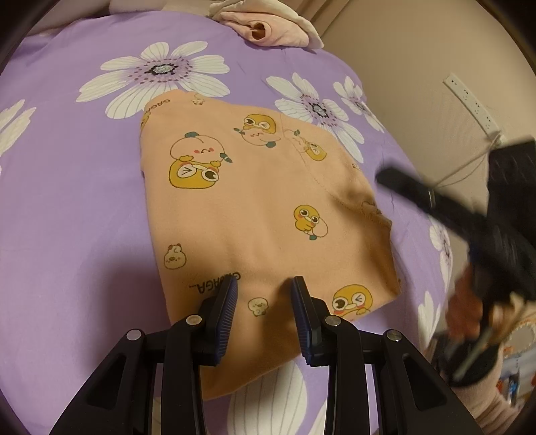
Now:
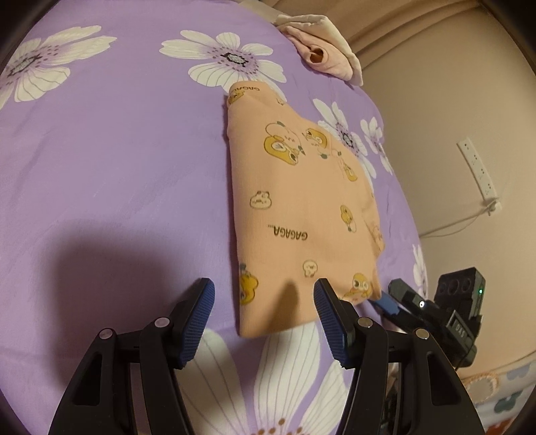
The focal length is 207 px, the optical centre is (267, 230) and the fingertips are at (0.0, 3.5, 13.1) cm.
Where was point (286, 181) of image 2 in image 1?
[198, 216]
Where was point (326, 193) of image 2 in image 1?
[273, 202]
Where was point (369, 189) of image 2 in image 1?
[348, 161]
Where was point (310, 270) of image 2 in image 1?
[258, 309]
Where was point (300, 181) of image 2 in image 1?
[224, 206]
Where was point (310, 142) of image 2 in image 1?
[248, 134]
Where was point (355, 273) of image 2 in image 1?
[337, 290]
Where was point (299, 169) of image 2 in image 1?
[220, 188]
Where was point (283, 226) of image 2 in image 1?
[209, 278]
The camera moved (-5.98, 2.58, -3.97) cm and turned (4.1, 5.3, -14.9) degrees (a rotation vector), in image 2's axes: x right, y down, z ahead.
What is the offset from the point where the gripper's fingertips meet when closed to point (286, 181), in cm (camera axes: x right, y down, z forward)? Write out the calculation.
Same point in image 1: (198, 216)
Lens distortion: small
With the camera's turn undone = (198, 216) rotated by (-4.1, -5.3, 14.9) degrees = (181, 210)
Parallax in x = 181 - 286 = -105 px
Pixels from centre = 181 - 267 = -86 px
Depth = (focal length * move right - pixels from centre * move ahead) / parallax = (207 * (-5.98) - (-86) * (-3.97)) / (-105) = (-1237.86 - 341.42) / (-105) = -1579.28 / (-105) = 15.0 cm
Right of the camera: about 1.5 cm
Down from the camera: about -3.7 cm
From the fingertips = (right, down, depth) - fingertips = (1.5, -3.7, 15.0) - (0.0, 3.5, 13.1) = (1.5, -7.2, 1.9) cm
Would closing now pinch that exact spot? no
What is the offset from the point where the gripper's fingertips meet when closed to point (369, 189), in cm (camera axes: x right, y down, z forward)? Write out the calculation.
Same point in image 1: (348, 161)
Lens distortion: too large to triangulate
Estimated depth: about 25.2 cm
Right of the camera: about 13.8 cm
Down from the camera: about -5.6 cm
From the fingertips = (right, down, depth) - fingertips = (13.8, -5.6, 25.2) - (0.0, 3.5, 13.1) = (13.8, -9.1, 12.1) cm
Would closing now pinch that exact spot? no
